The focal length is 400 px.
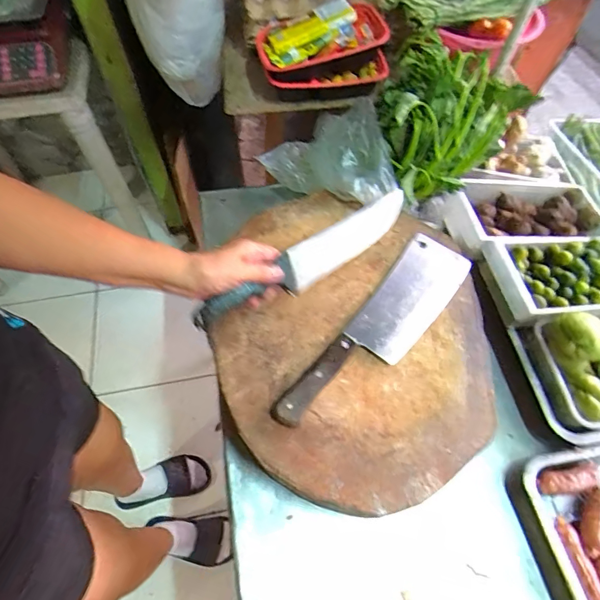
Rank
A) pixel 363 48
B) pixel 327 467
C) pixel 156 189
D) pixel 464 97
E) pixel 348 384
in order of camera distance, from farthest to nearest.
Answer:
pixel 156 189
pixel 363 48
pixel 464 97
pixel 348 384
pixel 327 467

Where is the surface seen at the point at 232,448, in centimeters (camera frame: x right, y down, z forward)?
(-9.5, 20.7, 56.0)

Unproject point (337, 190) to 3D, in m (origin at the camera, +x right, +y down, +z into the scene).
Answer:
(0.061, -0.177, 0.650)

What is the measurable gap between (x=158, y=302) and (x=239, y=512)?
945 millimetres

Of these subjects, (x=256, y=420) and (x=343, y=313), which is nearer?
(x=256, y=420)

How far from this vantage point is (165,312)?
1.34 m

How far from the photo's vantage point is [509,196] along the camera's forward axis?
2.271ft

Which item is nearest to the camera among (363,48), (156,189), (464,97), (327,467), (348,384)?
(327,467)

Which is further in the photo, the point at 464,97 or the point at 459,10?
the point at 459,10

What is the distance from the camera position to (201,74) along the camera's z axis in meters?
0.82

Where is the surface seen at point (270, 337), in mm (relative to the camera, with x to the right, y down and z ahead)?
(-40, 51, 542)

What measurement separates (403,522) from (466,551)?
3.40 inches

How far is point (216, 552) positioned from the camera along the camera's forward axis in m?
1.03

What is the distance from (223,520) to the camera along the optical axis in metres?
1.07

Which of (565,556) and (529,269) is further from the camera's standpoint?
(529,269)

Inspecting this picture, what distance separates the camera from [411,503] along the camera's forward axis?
458 mm

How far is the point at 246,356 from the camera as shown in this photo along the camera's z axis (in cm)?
52.7

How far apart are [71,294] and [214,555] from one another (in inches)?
36.92

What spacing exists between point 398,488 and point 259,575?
0.674 feet

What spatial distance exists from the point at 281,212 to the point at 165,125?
658 mm

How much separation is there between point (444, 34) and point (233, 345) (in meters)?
0.65

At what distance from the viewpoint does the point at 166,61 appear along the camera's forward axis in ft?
2.63

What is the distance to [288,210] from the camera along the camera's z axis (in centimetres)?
64.8
